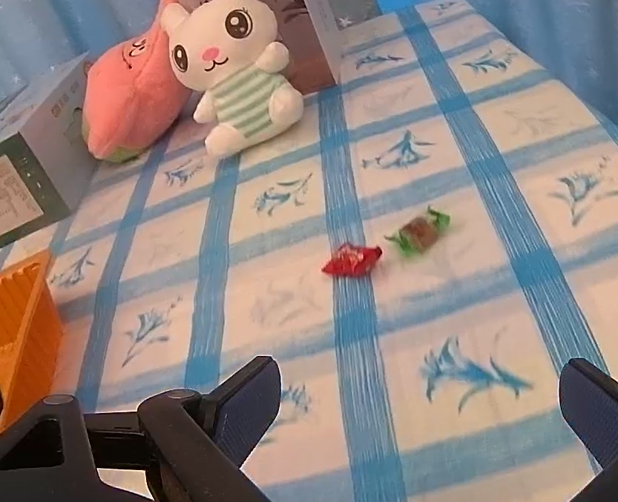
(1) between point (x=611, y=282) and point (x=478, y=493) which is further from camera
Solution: Point (x=611, y=282).
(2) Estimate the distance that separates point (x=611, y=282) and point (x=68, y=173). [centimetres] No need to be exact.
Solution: 62cm.
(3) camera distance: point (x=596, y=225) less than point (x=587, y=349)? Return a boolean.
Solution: False
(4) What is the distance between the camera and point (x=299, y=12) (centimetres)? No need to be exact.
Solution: 56cm.
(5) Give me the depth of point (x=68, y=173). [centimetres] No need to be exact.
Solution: 66cm.
